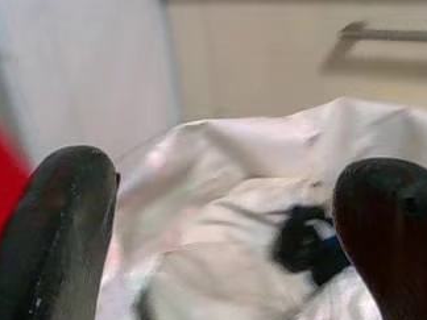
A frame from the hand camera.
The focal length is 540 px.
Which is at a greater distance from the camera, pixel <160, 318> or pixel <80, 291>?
pixel <160, 318>
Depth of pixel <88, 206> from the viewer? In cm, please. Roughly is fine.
8 cm
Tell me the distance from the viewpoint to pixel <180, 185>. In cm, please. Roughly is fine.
45 cm
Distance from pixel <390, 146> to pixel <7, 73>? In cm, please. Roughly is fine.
36 cm
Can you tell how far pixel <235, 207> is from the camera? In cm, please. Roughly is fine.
46 cm
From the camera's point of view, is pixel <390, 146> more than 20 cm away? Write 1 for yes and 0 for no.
1
